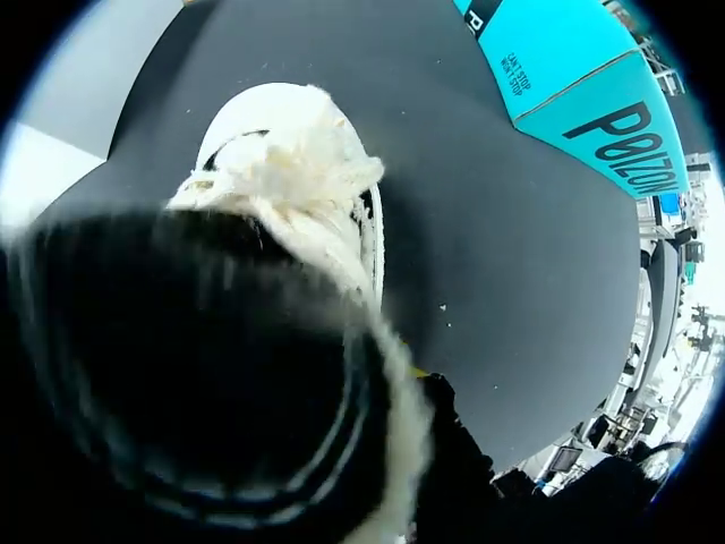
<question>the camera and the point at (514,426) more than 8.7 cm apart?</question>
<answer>yes</answer>
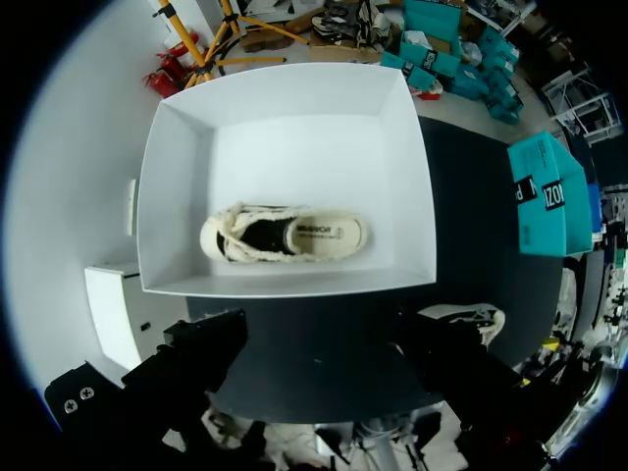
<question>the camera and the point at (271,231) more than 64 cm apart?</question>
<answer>no</answer>
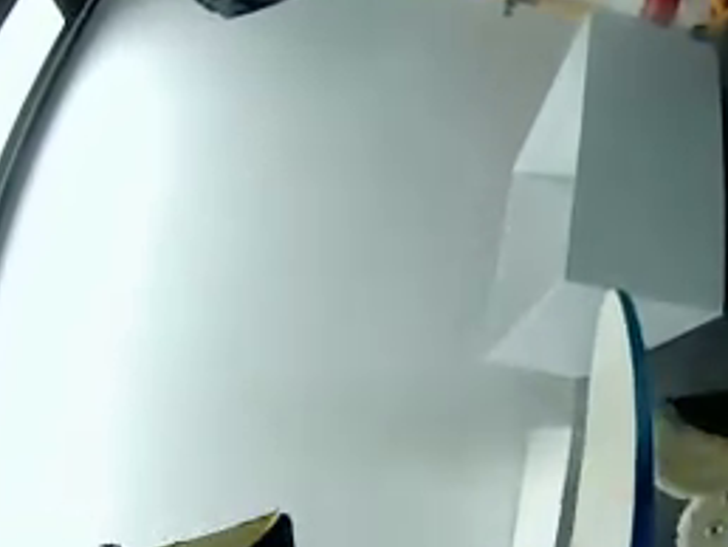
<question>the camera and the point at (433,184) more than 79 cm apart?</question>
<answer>yes</answer>
